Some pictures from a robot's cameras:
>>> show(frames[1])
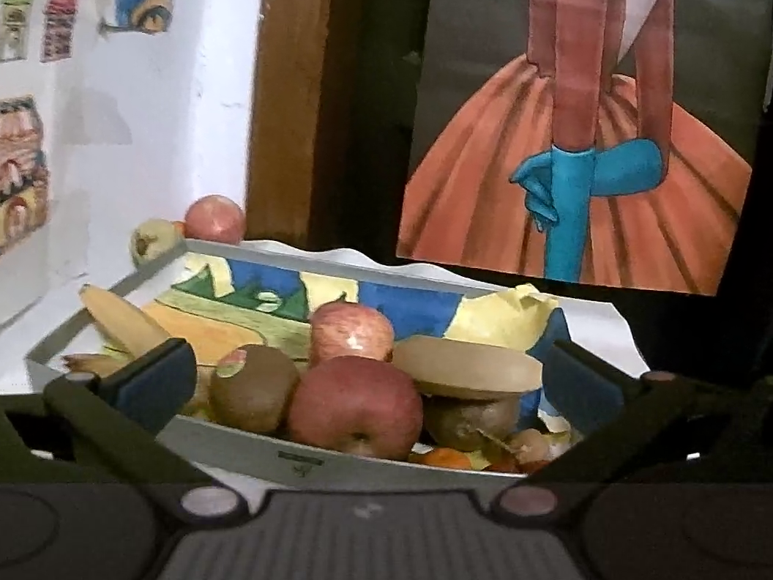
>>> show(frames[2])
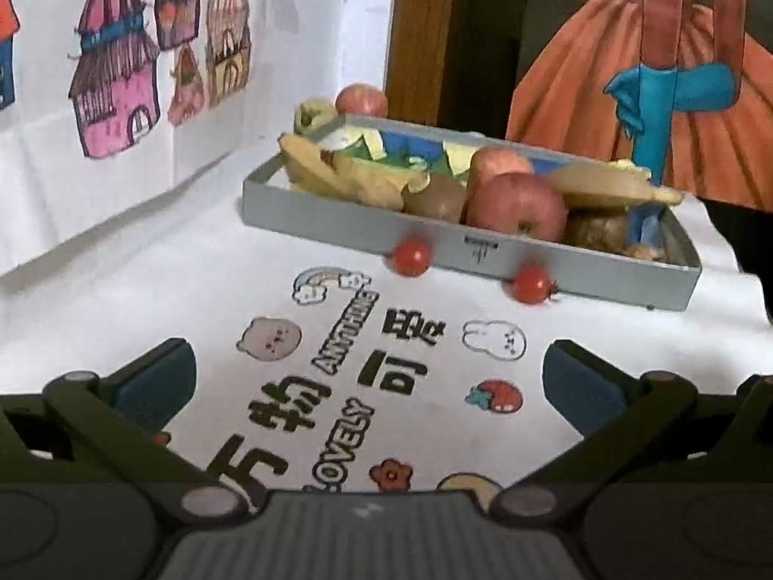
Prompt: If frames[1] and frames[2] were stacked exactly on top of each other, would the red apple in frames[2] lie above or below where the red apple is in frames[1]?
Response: above

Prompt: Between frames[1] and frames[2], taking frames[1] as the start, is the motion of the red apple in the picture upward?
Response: yes

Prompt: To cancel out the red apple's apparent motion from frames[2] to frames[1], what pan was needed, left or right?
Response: left

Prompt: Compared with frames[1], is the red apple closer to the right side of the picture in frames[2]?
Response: yes

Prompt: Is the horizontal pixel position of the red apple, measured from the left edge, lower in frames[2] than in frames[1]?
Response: no

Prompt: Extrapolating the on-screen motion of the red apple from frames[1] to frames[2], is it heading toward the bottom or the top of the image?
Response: the top

